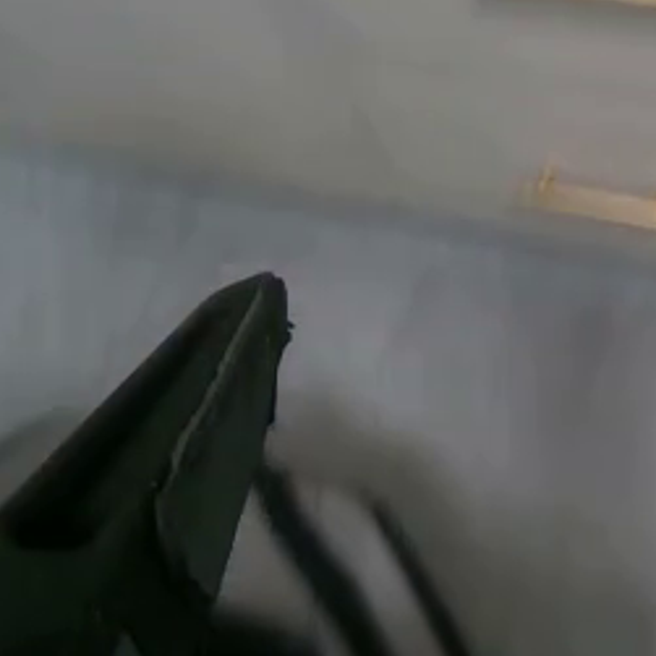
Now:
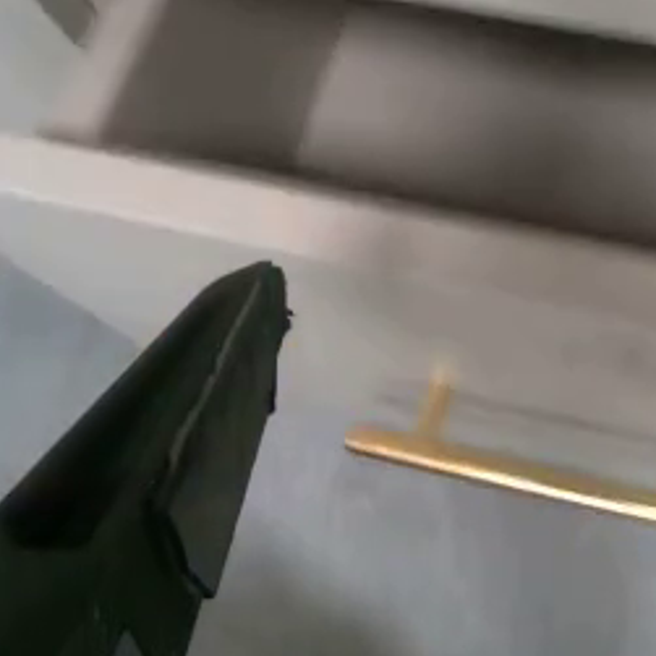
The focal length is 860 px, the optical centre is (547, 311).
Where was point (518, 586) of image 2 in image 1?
[542, 424]
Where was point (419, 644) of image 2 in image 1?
[454, 470]
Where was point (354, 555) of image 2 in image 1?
[400, 399]
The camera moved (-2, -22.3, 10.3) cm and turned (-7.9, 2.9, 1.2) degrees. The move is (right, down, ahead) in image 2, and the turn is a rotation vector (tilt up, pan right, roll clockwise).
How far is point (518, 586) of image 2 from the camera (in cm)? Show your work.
Same point in image 1: (542, 424)
Lens distortion: small
Without the rotation = (542, 424) rotated by (7.9, -2.9, -1.2) degrees = (500, 305)
Parallax in y = 305 - 586 = -281 px
Pixels from centre = 305 - 311 = -6 px
Depth = (focal length × move down - pixels from centre × move ahead) / parallax = (860 × (-22.3) - (-6) × 10.3) / (-281) = (-19178 - (-61.8)) / (-281) = -19116.2 / (-281) = 68.0 cm
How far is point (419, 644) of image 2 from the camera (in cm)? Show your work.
Same point in image 1: (454, 470)
Lens distortion: small
Without the rotation = (454, 470) rotated by (7.9, -2.9, -1.2) degrees = (414, 353)
Parallax in y = 353 - 644 = -291 px
Pixels from centre = 353 - 311 = 42 px
Depth = (focal length × move down - pixels from centre × move ahead) / parallax = (860 × (-22.3) - 42 × 10.3) / (-291) = (-19178 - 432.6) / (-291) = -19610.6 / (-291) = 67.4 cm
